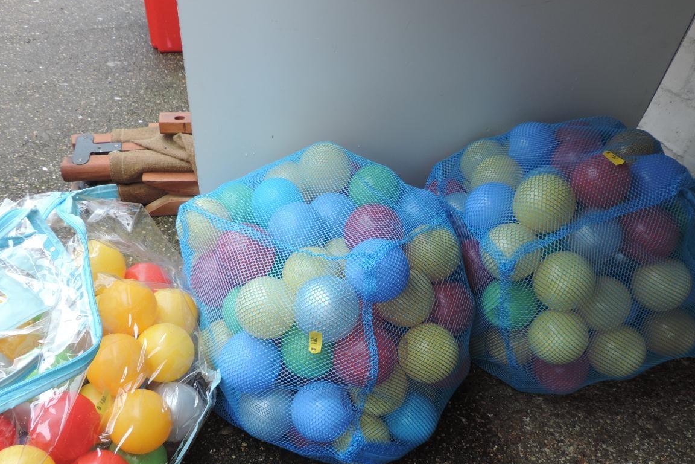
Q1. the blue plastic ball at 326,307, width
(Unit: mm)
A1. 56

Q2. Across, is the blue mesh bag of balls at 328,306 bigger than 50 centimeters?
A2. No.

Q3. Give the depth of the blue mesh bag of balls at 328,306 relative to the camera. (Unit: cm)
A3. 61.1

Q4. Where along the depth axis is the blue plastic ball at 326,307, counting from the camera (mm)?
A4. 611

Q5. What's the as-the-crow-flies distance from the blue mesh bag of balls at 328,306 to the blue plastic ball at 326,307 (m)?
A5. 0.002

